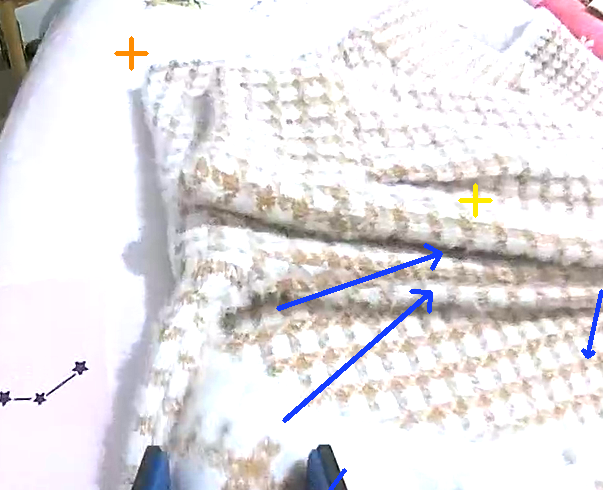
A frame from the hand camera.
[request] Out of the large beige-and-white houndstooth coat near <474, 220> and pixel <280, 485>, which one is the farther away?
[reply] large beige-and-white houndstooth coat near <474, 220>
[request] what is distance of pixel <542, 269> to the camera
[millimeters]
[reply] 177
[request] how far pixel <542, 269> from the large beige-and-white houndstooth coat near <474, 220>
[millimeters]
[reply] 34
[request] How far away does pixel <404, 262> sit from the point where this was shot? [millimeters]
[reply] 172
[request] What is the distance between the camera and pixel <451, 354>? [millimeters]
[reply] 163
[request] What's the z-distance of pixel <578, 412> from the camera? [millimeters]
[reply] 151
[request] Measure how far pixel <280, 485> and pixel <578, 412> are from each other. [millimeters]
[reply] 116
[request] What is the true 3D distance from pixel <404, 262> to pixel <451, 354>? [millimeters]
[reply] 36
